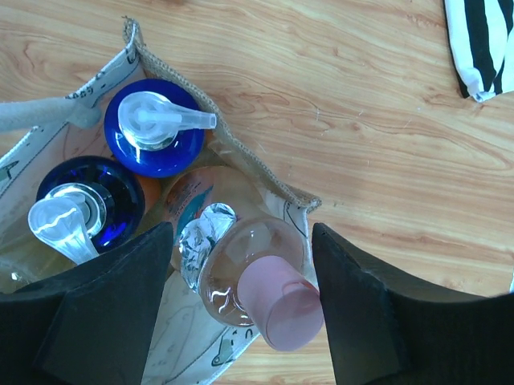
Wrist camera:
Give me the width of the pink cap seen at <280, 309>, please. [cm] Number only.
2.7
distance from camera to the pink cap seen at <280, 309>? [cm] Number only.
11.7
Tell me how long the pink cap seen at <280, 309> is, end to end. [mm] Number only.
38
